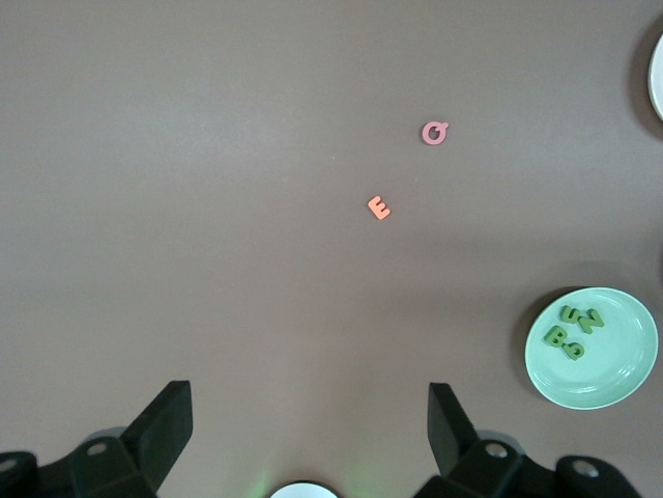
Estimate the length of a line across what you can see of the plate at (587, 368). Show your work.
Real size ≈ 19.5 cm
Edge pixels: (591, 287), (591, 409)
Apparent size = 409 - 287 = 122 px
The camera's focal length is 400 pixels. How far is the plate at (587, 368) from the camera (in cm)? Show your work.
Distance = focal length × real size / apparent size = 400 × 19.5 / 122 = 63.9 cm
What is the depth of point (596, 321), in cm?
61.4
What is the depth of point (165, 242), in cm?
62.0
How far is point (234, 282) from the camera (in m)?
0.629
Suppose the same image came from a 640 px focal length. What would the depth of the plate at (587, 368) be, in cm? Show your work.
Distance = focal length × real size / apparent size = 640 × 19.5 / 122 = 102.3 cm
